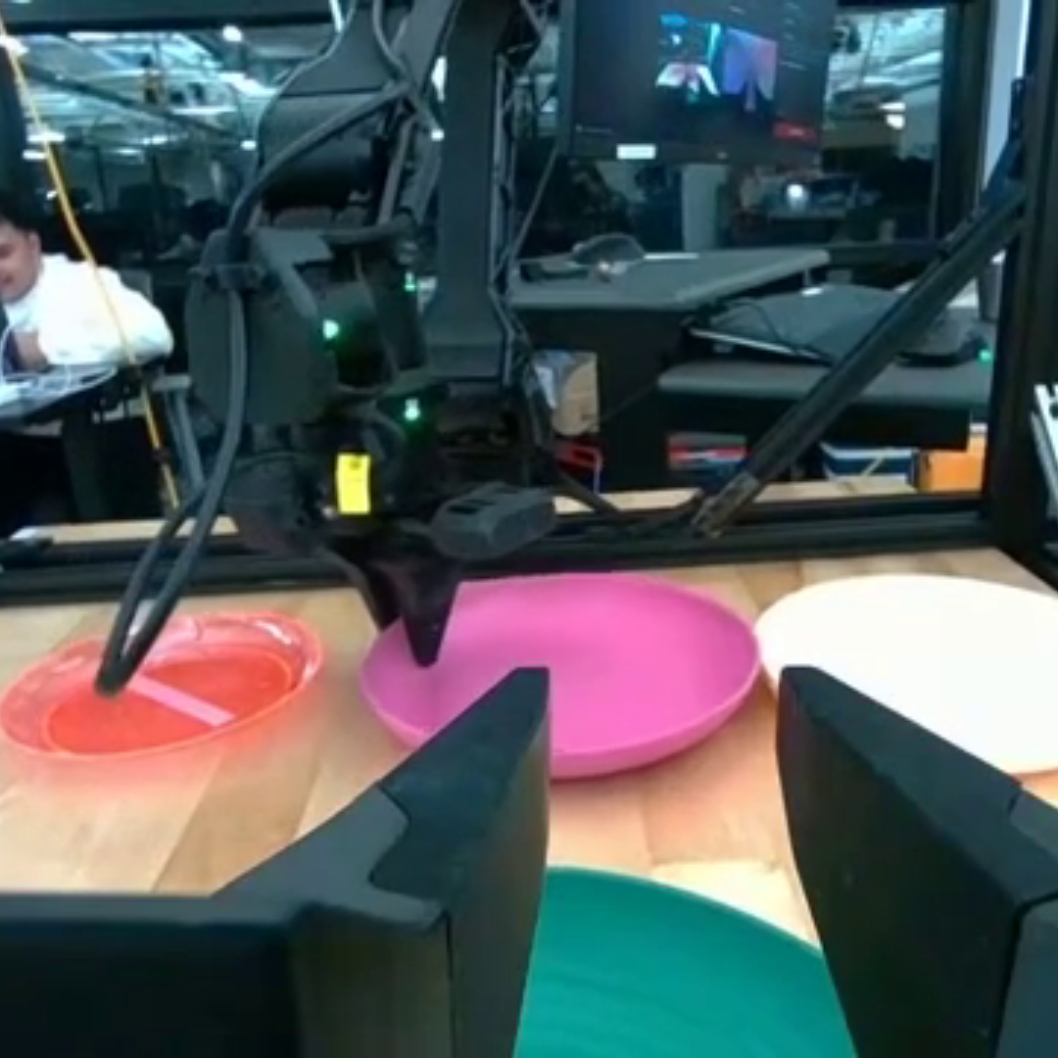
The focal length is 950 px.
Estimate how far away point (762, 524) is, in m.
0.662
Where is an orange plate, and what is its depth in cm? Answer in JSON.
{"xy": [233, 662], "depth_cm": 52.3}
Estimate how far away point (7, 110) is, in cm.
291.0
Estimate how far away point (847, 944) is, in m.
0.085
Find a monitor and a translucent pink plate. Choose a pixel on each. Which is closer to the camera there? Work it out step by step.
Monitor: at (692, 74), depth ≈ 102.0 cm
Translucent pink plate: at (645, 648), depth ≈ 51.4 cm
Compare the depths: 51.4 < 102.0
Closer: translucent pink plate
